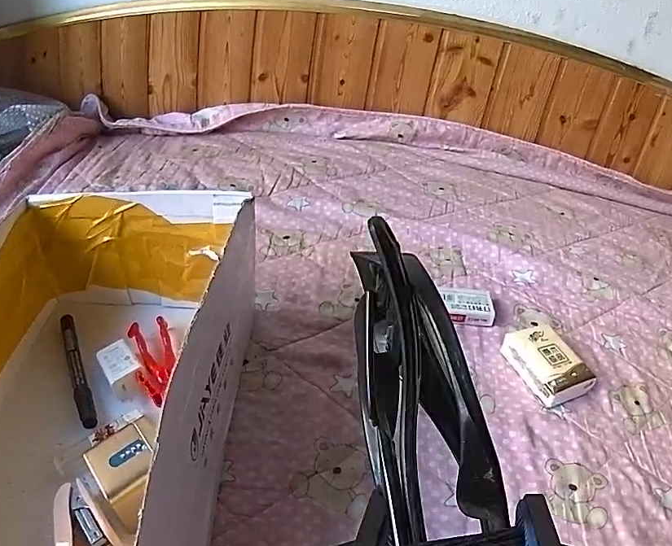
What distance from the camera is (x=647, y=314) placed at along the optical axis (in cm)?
49.8

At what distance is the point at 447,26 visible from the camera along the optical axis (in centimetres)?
66.7

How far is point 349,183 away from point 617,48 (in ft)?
1.527

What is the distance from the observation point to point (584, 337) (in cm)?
45.8

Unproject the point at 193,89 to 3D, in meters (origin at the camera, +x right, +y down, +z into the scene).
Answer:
(-0.244, -0.305, 0.765)

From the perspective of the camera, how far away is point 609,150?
0.733 m

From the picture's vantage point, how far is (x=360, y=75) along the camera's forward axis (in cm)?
73.0

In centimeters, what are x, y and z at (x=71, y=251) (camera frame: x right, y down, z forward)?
(-24.9, -3.2, 42.3)

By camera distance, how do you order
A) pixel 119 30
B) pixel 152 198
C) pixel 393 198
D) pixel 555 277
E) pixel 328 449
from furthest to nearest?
1. pixel 119 30
2. pixel 393 198
3. pixel 555 277
4. pixel 152 198
5. pixel 328 449

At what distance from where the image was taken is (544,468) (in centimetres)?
33.2

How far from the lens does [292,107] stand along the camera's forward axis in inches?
29.70

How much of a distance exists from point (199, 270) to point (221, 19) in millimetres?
476

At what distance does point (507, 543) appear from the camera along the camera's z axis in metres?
0.092

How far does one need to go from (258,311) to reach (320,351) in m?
0.076

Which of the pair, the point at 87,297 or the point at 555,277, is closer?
the point at 87,297

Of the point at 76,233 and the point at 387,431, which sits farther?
the point at 76,233

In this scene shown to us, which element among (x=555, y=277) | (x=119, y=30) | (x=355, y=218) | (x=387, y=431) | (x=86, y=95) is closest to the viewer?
(x=387, y=431)

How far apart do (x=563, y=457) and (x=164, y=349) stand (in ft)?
1.116

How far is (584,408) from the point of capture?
381 mm

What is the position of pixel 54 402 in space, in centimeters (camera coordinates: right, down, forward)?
(-24.2, 9.0, 36.3)

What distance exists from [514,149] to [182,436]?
0.687 meters

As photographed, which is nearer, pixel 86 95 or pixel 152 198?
pixel 152 198

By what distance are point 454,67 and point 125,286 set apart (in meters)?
0.547
